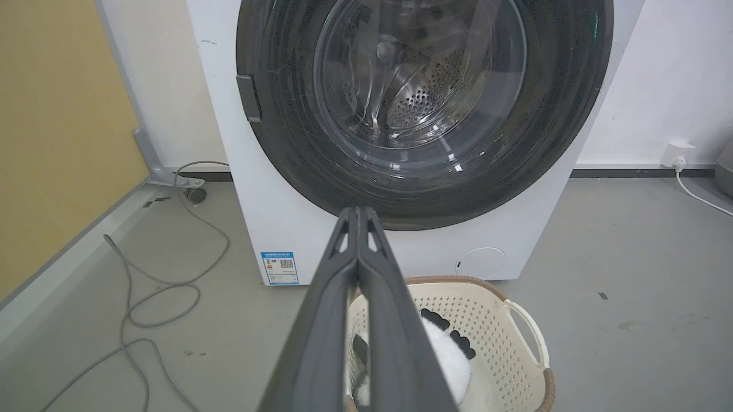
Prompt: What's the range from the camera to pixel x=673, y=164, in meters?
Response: Close to 1.086 m.

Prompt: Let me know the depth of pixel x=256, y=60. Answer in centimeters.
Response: About 36.8 cm.

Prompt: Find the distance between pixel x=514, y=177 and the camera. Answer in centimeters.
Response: Roughly 47.2 cm.

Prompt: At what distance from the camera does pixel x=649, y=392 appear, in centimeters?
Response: It's roughly 49.6 cm from the lens.

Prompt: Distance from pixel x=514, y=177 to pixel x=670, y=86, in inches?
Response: Looks like 40.9 in.

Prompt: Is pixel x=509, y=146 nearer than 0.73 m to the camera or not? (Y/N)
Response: Y

